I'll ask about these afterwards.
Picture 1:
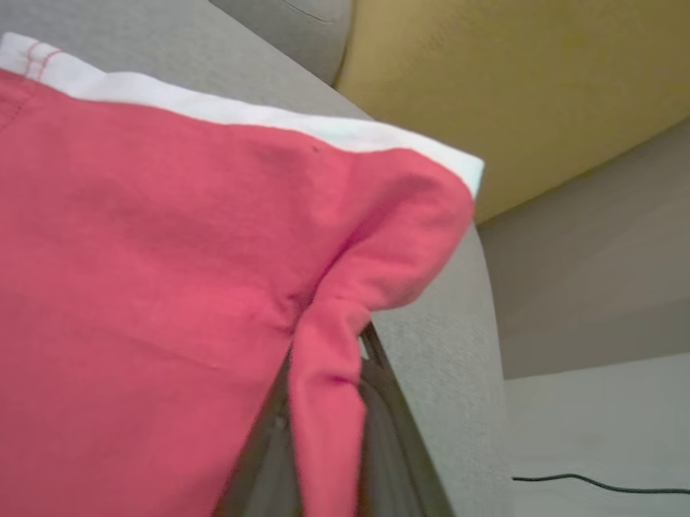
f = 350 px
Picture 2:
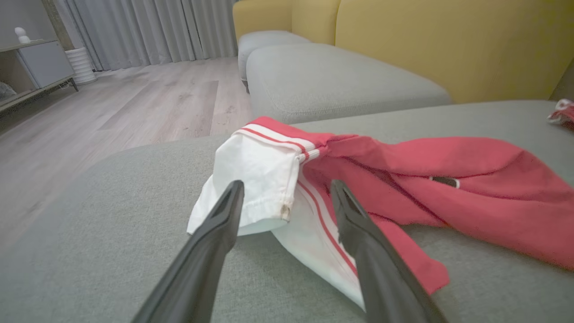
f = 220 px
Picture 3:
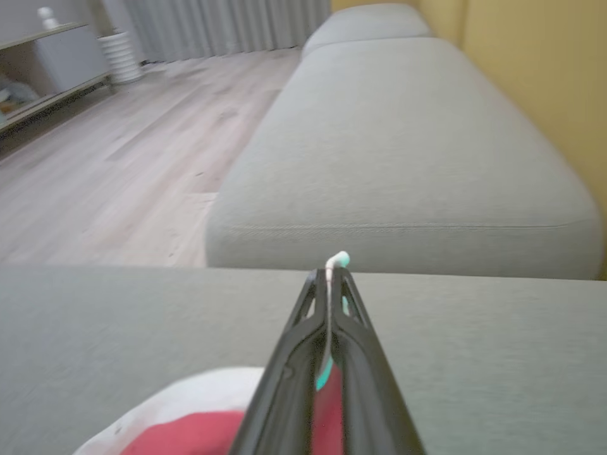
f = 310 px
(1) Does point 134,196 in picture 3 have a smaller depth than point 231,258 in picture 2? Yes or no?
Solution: no
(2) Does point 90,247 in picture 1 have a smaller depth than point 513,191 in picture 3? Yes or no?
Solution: yes
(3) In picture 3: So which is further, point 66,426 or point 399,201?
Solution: point 399,201
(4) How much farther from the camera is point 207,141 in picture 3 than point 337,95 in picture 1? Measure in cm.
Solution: 126.6 centimeters
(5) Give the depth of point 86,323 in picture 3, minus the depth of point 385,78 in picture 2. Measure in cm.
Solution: -38.4 centimeters
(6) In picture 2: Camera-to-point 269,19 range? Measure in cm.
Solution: ~238.9 centimeters
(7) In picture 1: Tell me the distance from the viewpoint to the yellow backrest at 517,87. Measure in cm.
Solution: ~37.3 centimeters
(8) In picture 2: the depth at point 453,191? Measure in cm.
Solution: ~18.6 centimeters
